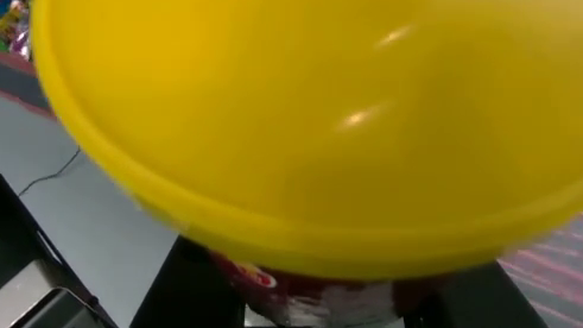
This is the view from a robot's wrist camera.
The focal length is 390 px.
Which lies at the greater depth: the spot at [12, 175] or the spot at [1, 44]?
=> the spot at [12, 175]
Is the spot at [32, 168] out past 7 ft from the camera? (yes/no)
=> no
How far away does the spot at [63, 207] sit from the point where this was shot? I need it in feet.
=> roughly 4.8 ft
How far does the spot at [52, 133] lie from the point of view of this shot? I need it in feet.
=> roughly 5.1 ft
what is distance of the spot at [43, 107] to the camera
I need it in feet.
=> roughly 5.2 ft
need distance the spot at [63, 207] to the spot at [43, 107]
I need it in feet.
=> roughly 1.5 ft
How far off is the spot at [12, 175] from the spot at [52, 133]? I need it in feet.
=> roughly 0.8 ft
